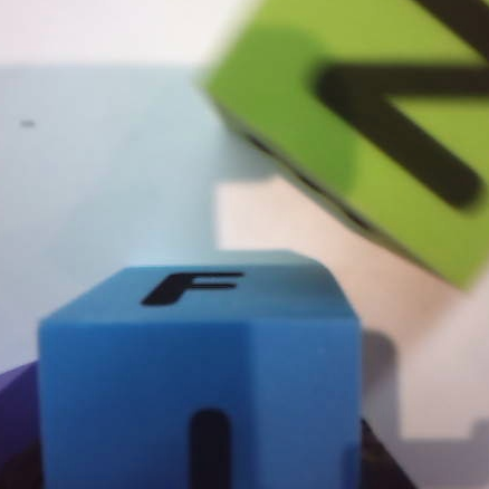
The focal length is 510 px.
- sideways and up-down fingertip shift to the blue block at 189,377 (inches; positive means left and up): (0.0, 1.0)
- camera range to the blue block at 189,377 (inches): 2.8
